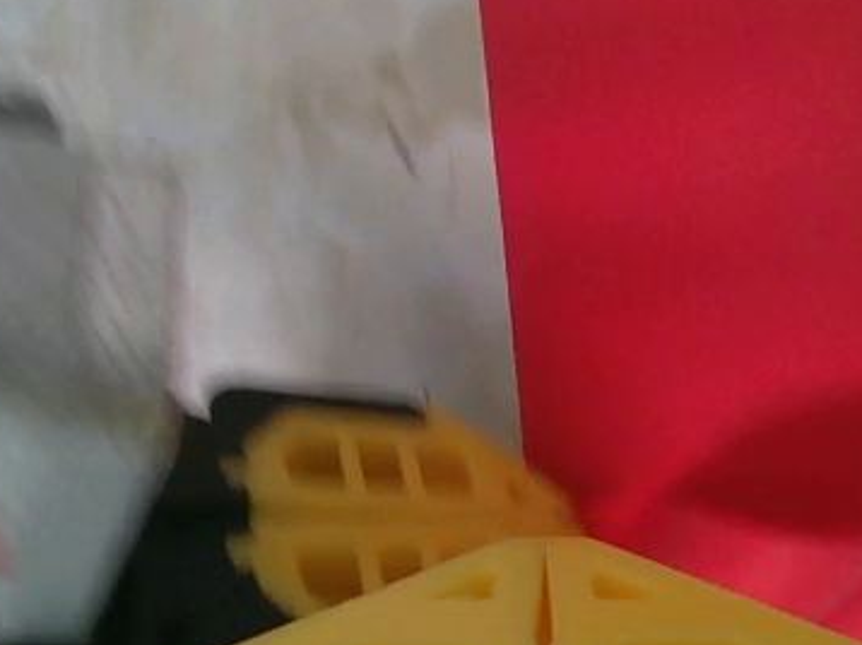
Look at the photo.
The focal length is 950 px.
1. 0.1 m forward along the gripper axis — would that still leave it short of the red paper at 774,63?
No.
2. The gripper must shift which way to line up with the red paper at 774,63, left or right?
Right, I think.
